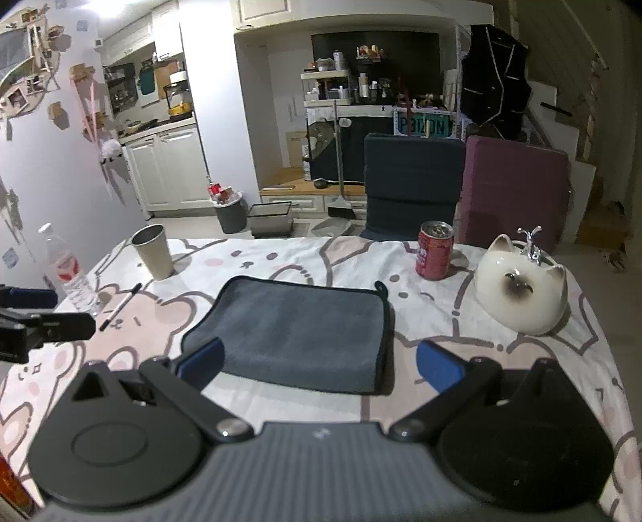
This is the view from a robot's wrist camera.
distance the black pen @ (135, 290) to the red can @ (435, 234) (cm): 61.5
real length of the red can @ (435, 234) (cm): 10.6
